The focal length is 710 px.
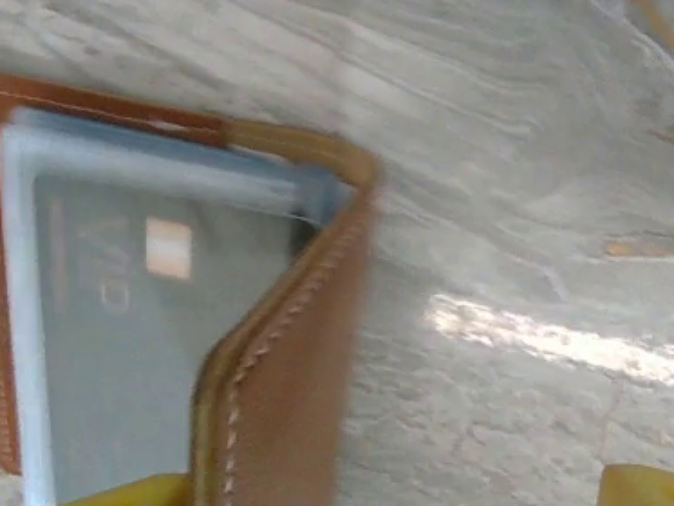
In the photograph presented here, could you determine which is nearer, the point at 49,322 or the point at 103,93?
the point at 103,93

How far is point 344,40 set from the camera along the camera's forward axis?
0.127 meters

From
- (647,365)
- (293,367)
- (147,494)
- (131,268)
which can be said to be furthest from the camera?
(131,268)

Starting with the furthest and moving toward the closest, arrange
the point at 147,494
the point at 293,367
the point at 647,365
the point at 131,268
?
1. the point at 131,268
2. the point at 647,365
3. the point at 293,367
4. the point at 147,494

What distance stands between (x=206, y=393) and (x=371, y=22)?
74 millimetres

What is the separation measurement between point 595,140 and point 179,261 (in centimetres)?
8.8

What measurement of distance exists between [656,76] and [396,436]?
91 mm

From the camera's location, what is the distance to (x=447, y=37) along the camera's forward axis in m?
0.121

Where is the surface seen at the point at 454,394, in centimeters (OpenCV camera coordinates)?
(2.5, 3.0, 14.7)

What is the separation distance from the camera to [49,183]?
0.507 feet

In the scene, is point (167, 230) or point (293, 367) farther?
point (167, 230)

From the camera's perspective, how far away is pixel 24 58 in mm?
149

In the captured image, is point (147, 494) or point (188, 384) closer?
point (147, 494)

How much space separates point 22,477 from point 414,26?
0.160 meters

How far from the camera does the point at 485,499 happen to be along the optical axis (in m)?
0.155

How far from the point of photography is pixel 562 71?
0.384 feet

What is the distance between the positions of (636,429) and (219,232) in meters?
0.093

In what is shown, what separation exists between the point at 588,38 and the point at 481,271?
0.047m

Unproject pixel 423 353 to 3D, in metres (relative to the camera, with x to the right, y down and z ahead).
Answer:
(0.018, 0.021, 0.146)

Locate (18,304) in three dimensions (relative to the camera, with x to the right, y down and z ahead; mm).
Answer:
(-74, 12, 171)

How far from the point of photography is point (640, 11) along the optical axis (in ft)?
0.360

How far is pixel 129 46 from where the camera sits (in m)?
0.141

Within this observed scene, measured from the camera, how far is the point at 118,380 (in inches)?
6.75
